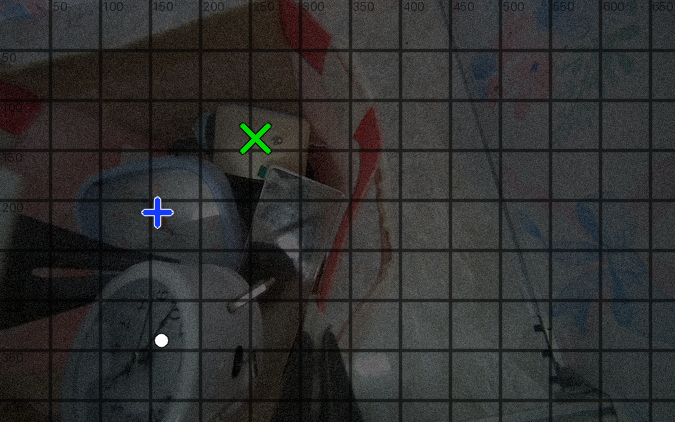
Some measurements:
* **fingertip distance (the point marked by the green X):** 6.3 in.
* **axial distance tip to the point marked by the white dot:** 0.6 in.
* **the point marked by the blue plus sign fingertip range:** 6.4 in.
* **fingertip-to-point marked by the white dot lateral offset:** Left: 3.2 in.
